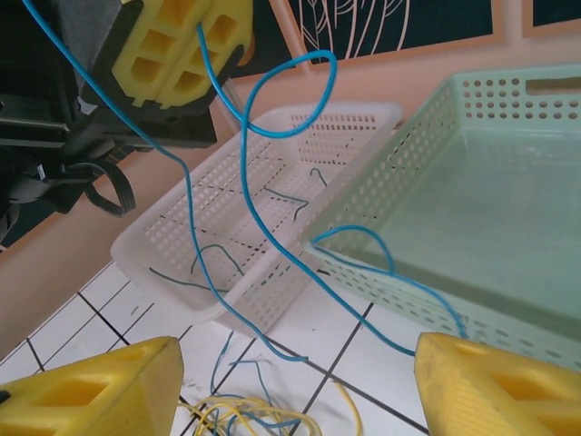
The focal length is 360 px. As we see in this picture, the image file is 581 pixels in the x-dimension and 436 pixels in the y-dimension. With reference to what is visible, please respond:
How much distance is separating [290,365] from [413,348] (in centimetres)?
12.0

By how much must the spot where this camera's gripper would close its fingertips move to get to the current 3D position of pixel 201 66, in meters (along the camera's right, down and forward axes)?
(-0.034, -0.089, 0.033)

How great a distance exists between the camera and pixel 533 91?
42.1 cm

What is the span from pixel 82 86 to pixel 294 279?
1.005ft

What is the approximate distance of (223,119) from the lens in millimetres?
886

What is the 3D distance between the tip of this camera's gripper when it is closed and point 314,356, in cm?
27.7

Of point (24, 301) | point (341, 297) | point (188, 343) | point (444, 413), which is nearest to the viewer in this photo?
point (444, 413)

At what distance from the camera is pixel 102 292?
60.0 centimetres

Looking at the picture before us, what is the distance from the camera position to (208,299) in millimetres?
468

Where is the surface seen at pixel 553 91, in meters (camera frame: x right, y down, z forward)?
(0.302, -0.150, 0.407)

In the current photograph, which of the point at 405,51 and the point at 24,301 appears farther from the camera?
the point at 24,301

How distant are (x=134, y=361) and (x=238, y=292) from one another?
238 millimetres

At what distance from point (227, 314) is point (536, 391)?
0.277 meters

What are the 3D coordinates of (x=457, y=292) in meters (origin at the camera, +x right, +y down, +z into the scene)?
(0.158, 0.067, 0.335)

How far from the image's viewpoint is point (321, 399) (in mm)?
317

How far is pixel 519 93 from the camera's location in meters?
0.432

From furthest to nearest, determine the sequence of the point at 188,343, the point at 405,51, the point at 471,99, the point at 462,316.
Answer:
the point at 405,51, the point at 471,99, the point at 188,343, the point at 462,316

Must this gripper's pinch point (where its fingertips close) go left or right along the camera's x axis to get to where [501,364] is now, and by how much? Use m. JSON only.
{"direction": "right", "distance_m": 0.041}

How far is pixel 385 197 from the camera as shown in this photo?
0.428 m

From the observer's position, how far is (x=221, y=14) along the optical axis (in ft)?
0.371

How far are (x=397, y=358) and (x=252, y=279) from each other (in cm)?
14.6

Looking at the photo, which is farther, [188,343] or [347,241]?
[188,343]

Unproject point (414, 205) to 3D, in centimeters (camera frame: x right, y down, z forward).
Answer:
(15.3, -2.0, 44.1)

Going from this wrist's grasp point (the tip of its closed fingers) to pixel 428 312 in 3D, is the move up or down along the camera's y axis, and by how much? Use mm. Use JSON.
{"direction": "down", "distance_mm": 40}

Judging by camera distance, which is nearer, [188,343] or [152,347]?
[152,347]

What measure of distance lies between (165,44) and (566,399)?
0.133m

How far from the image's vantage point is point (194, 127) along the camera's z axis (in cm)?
16.8
